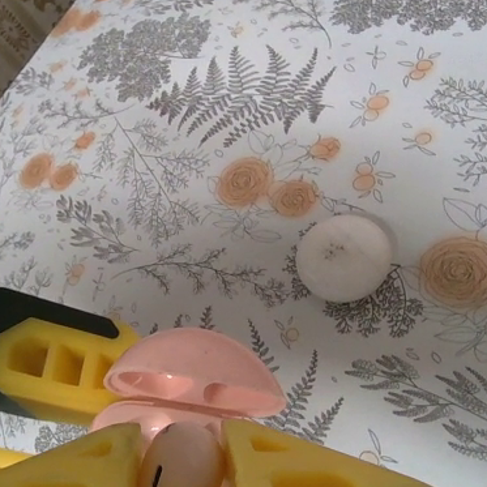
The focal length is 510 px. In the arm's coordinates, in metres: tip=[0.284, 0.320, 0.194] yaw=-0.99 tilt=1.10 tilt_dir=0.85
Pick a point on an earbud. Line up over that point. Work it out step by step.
Earbud: pixel (180, 471)
Going straight down, the gripper lands at: (181, 445)
Gap right in the image ≈ 0.005 m
Gap up in the image ≈ -0.007 m
Image right, in the arm's axes = (cos(yaw), sin(yaw)) = (cos(-0.99), sin(-0.99)) = (0.549, -0.836)
Image up, in the arm's axes = (-sin(yaw), cos(yaw)) = (0.836, 0.549)
Move = gap right * image right + gap up * image up = 0.005 * (0.549, -0.836) + (-0.007) * (0.836, 0.549) = (-0.003, -0.008) m
New position = tip + move = (0.284, 0.320) + (-0.003, -0.008) = (0.281, 0.312) m
Length of the move = sqrt((-0.003)^2 + (-0.008)^2) = 0.009 m
Already lined up (within 0.02 m)? 0.009 < 0.02, so yes
